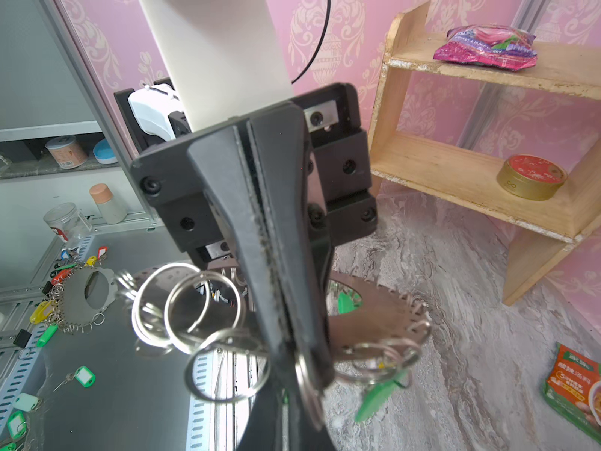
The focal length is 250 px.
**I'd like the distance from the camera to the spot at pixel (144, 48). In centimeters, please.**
51.5cm

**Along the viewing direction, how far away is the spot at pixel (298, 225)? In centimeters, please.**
6.5cm

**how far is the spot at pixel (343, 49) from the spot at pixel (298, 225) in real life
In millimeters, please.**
672mm

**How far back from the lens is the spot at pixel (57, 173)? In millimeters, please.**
696mm

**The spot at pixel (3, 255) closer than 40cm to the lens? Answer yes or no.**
no

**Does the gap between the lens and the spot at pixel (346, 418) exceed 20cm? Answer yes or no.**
yes

